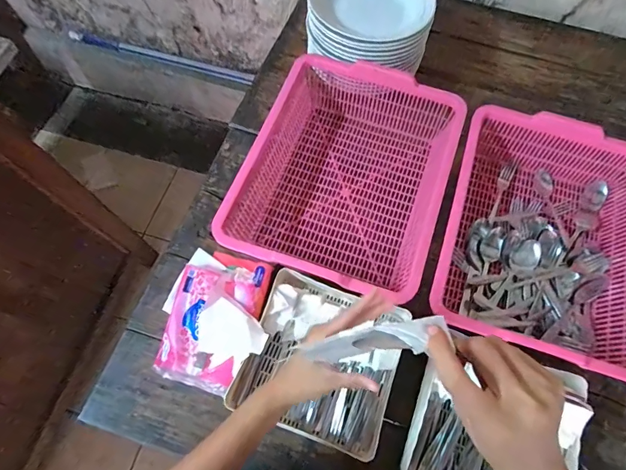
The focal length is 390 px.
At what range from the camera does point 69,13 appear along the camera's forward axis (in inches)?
57.49

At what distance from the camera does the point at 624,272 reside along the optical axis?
575 mm

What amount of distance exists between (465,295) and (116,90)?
5.247 feet

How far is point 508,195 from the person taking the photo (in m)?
0.688

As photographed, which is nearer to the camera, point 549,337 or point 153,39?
point 549,337

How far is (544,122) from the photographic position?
0.641 meters

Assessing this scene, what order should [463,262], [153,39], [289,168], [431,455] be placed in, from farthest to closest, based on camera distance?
1. [153,39]
2. [289,168]
3. [463,262]
4. [431,455]

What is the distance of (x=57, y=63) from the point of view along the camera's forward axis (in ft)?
5.349

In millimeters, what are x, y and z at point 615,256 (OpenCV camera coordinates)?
(487, 34, 602)

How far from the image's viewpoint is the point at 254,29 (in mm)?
1299

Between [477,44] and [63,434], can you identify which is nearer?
[477,44]

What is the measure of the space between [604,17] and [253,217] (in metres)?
0.916

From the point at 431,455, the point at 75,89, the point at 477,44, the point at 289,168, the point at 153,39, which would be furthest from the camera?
the point at 75,89

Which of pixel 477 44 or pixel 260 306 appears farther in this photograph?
pixel 477 44

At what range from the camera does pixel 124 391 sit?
1.967ft

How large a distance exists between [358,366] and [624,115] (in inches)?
28.96

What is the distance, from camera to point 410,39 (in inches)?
27.57

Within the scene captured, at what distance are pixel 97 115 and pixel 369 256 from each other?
5.032 feet

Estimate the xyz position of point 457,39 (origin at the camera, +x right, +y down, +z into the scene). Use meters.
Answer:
(0.310, -0.416, 0.831)

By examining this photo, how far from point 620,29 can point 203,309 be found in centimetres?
108.7

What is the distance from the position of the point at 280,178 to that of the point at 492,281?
1.342ft

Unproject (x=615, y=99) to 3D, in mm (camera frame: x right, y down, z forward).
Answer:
(628, -280, 783)

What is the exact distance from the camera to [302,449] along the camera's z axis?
0.559m
